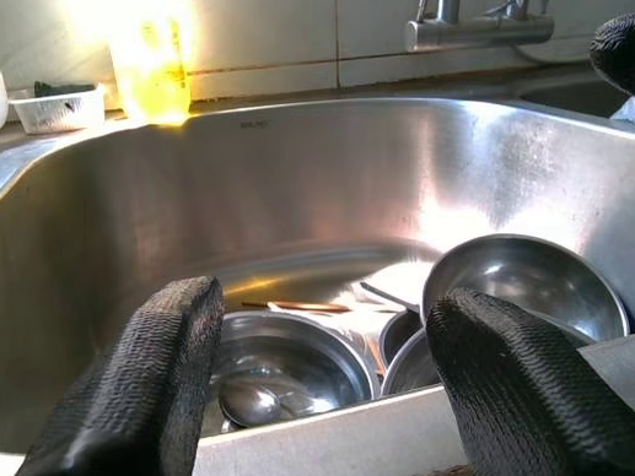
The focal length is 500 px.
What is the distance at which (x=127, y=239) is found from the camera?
0.482m

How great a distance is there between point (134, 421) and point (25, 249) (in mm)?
312

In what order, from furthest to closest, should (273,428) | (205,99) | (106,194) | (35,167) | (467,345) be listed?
(205,99)
(106,194)
(35,167)
(273,428)
(467,345)

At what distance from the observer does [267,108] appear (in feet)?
1.785

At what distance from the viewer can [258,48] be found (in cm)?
57.4

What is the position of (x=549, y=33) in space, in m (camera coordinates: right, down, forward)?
(0.249, -0.219, 0.554)

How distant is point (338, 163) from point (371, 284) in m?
0.142

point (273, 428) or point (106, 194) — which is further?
point (106, 194)

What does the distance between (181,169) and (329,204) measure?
175 mm

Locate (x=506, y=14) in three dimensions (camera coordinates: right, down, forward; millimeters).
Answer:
(196, -232, 534)

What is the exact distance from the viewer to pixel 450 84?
0.605 metres

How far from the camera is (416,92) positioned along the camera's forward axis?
22.61 inches

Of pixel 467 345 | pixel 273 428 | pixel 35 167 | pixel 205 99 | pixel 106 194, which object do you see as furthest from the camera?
pixel 205 99

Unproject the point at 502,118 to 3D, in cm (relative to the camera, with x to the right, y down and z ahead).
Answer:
(17.6, -11.3, 48.8)

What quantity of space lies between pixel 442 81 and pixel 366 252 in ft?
0.751

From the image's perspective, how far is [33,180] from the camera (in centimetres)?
36.7

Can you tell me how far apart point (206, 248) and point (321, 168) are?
158mm

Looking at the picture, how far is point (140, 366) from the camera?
6.4cm

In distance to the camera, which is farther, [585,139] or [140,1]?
[140,1]

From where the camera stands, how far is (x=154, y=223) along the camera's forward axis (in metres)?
0.509

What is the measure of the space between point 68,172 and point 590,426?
0.445 meters

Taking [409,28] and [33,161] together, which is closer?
[33,161]

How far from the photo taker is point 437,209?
0.556 meters
